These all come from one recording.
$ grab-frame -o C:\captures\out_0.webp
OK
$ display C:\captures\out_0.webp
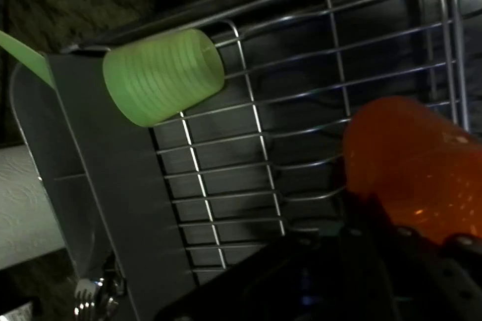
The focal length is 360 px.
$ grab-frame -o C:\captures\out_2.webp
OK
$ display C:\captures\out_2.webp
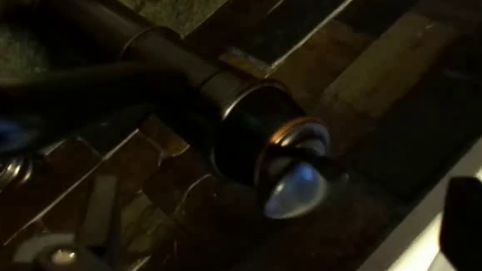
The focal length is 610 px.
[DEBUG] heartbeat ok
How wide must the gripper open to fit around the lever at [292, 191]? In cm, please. 3.1 cm
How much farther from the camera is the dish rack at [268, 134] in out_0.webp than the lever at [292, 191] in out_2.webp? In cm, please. 9.0 cm
